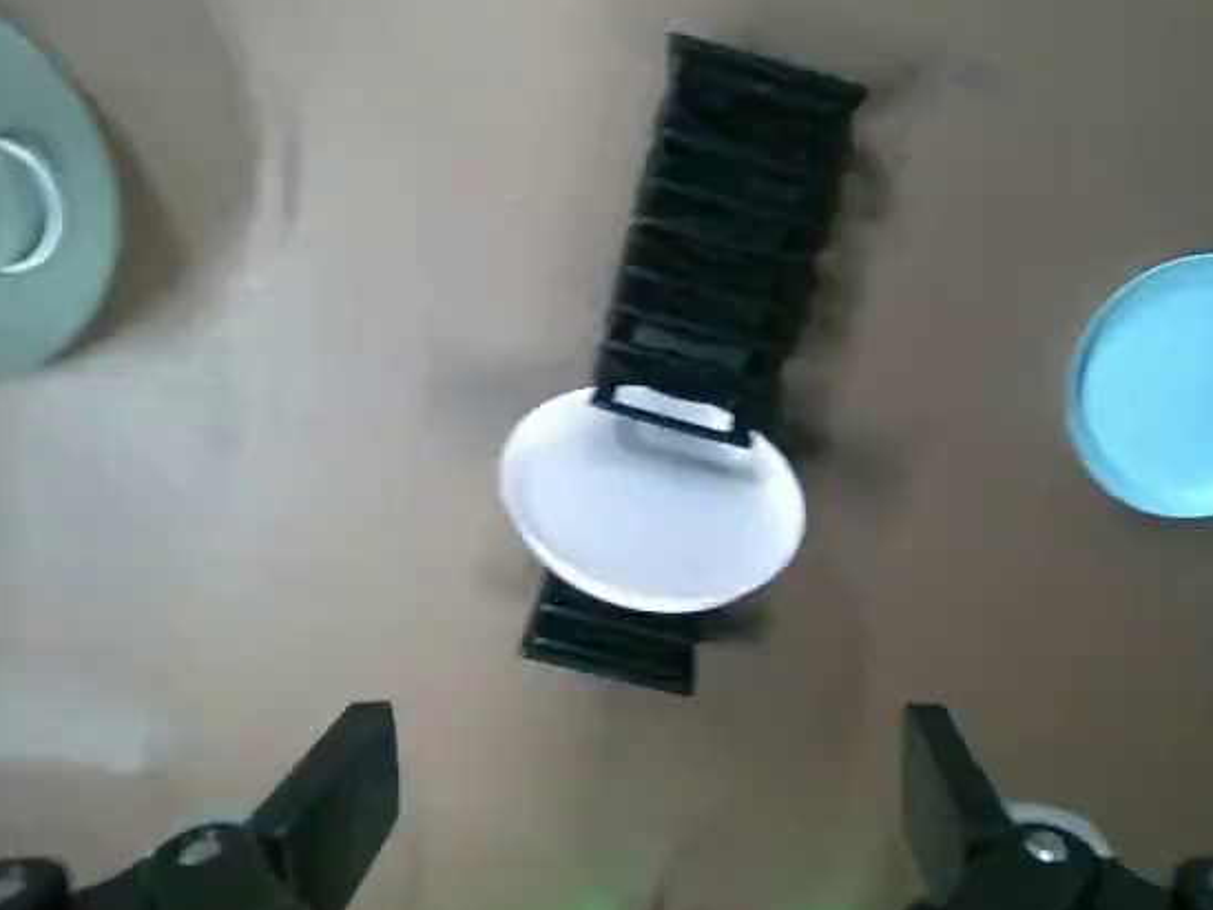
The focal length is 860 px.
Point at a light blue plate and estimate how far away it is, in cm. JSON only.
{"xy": [1203, 375], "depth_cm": 59.5}
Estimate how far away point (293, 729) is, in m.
0.651
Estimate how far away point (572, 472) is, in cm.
53.2
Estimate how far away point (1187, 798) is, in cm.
66.8
